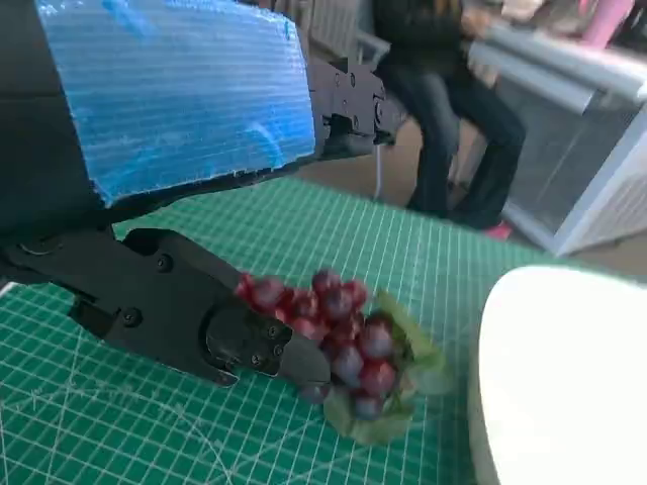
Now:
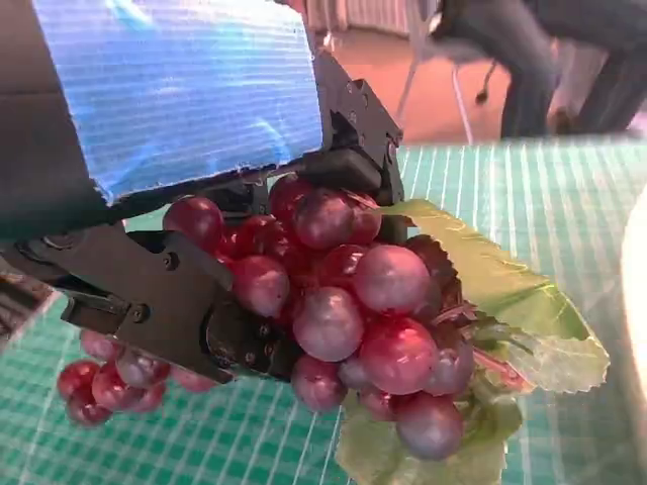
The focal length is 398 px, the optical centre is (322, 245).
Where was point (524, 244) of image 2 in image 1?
[430, 292]
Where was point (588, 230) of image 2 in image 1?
[468, 292]
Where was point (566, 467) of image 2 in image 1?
[432, 414]
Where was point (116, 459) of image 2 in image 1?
[153, 375]
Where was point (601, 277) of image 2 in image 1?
[469, 319]
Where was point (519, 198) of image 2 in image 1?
[433, 261]
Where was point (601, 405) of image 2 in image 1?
[454, 388]
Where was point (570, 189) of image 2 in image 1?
[463, 263]
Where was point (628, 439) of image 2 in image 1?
[463, 405]
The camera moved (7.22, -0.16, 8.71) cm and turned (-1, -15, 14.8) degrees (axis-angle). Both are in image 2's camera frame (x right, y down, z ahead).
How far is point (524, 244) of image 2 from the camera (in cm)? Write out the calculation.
In image 1: (430, 292)
Lens distortion: small
With the camera's turn undone = (430, 292) rotated by (1, 15, -14.8) degrees = (561, 243)
Shift in x = 561 - 524 = 37 px
Pixels from centre = 561 - 322 = 239 px
Depth = (focal length * move right - pixels from centre * move ahead) / shift = (398 * 7.22 - 239 * 8.71) / 37 = (2873.56 - 2081.69) / 37 = 791.87 / 37 = 21.4 cm
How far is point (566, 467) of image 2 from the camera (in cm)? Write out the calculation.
In image 1: (432, 414)
Lens distortion: small
With the camera's turn undone = (432, 414) rotated by (1, 15, -14.8) degrees = (600, 375)
Shift in y = 375 - 467 = -92 px
Pixels from centre = 375 - 245 = 130 px
Depth = (focal length * move down - pixels from centre * move ahead) / shift = (398 * (-0.16) - 130 * 8.71) / (-92) = (-63.68 - 1132.3) / (-92) = -1195.98 / (-92) = 13.0 cm
